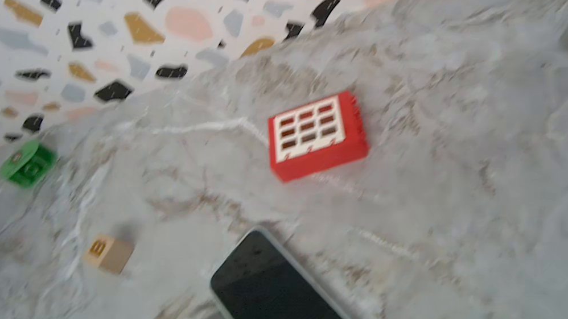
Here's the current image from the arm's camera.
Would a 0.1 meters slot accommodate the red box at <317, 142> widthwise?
yep
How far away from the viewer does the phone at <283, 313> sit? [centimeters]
about 33.3 centimeters
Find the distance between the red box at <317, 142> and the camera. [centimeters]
about 38.7 centimeters
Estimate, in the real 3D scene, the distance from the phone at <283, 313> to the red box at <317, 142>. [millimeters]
about 151 millimeters
